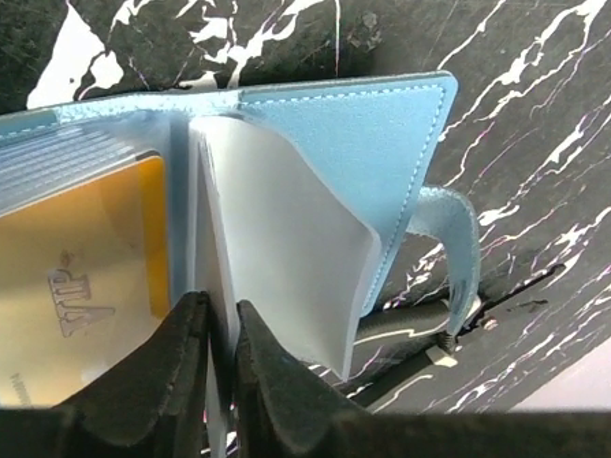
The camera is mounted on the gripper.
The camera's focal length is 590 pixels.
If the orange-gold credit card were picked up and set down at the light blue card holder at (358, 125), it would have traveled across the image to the right.
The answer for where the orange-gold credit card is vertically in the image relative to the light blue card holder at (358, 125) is down.
